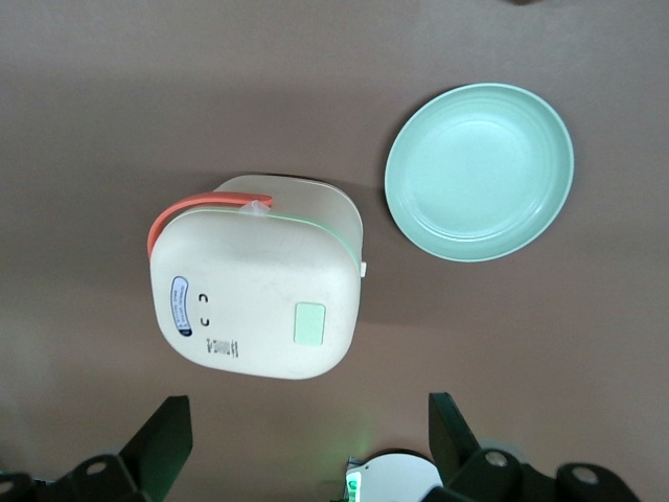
Are the gripper and the pale green rectangular button aligned to within 0.02 m?
Answer: No
if the hand moves 0.3 m straight ahead, does it still fall short of the pale green rectangular button
Answer: No
